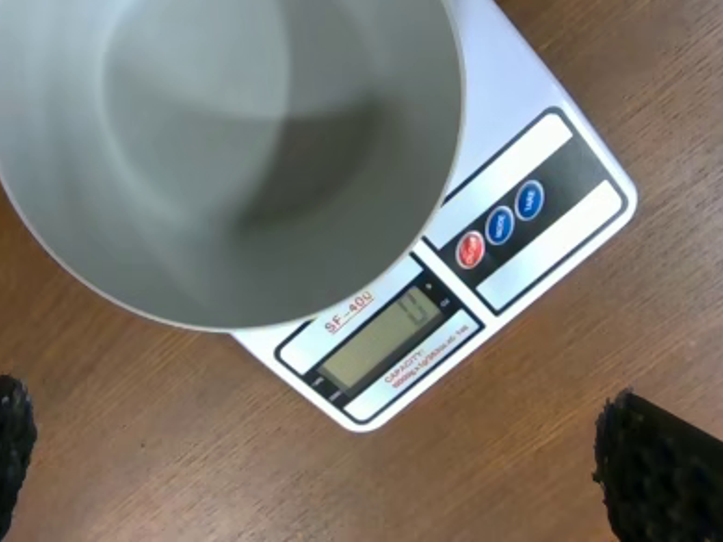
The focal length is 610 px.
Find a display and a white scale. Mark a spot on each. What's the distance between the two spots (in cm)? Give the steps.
Display: pixel (396, 325), depth: about 24.1 cm
White scale: pixel (541, 197), depth: about 22.8 cm
Offset in the image plane: about 7.4 cm
Depth offset = 24.1 - 22.8 = 1.3 cm
Straight-line distance = sqrt(offset in the image plane^2 + depth offset^2) = sqrt(7.4^2 + 1.3^2) = 7.5 cm
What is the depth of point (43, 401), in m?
0.27
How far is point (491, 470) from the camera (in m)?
0.28
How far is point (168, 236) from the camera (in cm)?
19.6
